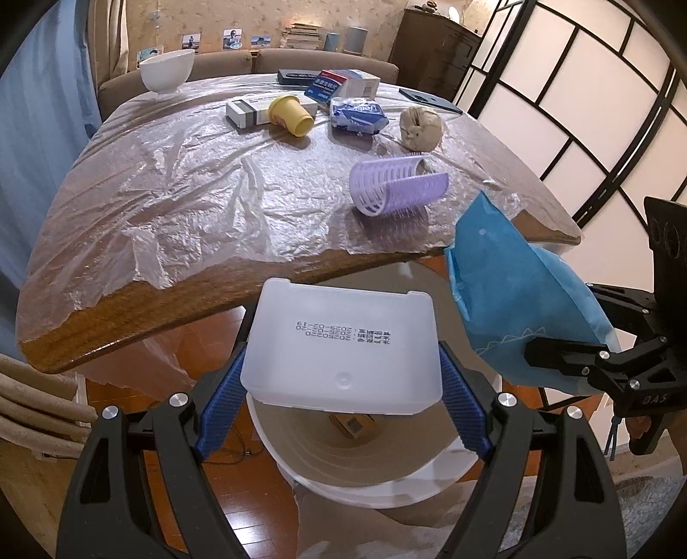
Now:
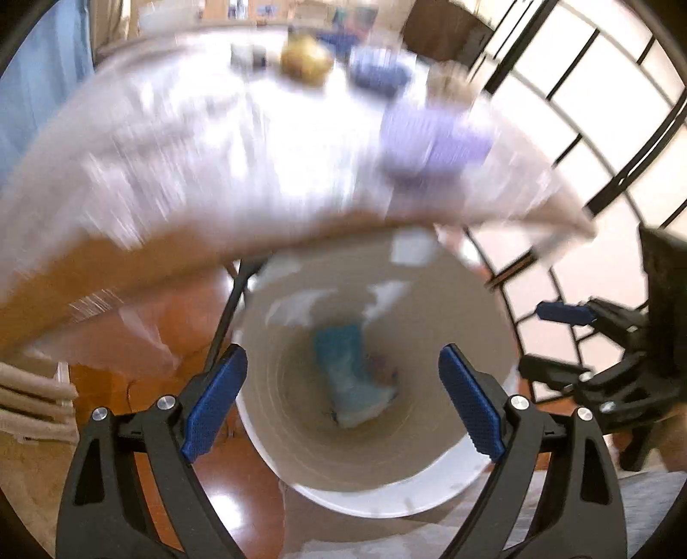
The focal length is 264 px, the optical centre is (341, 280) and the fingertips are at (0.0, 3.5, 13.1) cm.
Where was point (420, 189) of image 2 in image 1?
[384, 228]
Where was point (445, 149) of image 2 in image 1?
[403, 192]
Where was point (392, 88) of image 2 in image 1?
[369, 134]
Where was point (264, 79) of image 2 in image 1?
[256, 136]
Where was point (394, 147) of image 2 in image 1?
[360, 196]
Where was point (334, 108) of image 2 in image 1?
[316, 161]
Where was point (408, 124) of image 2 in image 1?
[369, 178]
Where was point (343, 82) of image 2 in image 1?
[325, 133]
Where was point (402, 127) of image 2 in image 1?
[364, 182]
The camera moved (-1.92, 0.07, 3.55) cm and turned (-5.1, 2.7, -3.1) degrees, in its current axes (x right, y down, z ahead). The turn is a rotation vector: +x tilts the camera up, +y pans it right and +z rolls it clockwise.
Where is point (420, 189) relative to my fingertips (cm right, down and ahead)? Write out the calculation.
Match in image 1: (384, 228)
Lens distortion: too large to triangulate
Depth by eye ≈ 13.2 cm
Right of the camera ≈ 4.2 cm
Down from the camera ≈ -4.9 cm
Offset = (right, down, depth) - fingertips = (4.2, -4.9, 13.2) - (0.0, 3.5, 13.1) = (4.2, -8.4, 0.1) cm
Between the fingers? no
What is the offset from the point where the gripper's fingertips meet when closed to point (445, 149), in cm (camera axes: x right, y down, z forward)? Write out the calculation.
Match in image 1: (403, 192)
Lens distortion: too large to triangulate
Depth by eye ≈ 11.5 cm
Right of the camera ≈ 5.3 cm
Down from the camera ≈ -6.7 cm
Offset = (right, down, depth) - fingertips = (5.3, -6.7, 11.5) - (0.0, 3.5, 13.1) = (5.3, -10.2, -1.6) cm
Between the fingers? no
